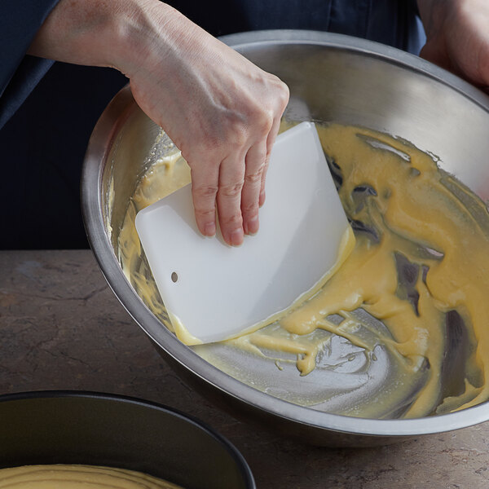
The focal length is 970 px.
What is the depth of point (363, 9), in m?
0.772
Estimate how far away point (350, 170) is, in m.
0.730
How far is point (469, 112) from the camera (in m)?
0.675
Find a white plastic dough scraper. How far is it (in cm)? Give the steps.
Position in the image: (263, 257)
Endpoints: (165, 306), (333, 186)
Size in the image = √((333 - 165)² + (306 - 186)²) = 206 px
Actual size ≈ 14.5 cm
Distance = focal length × actual size / size in the image = 970 × 14.5 / 206 = 68.3 cm
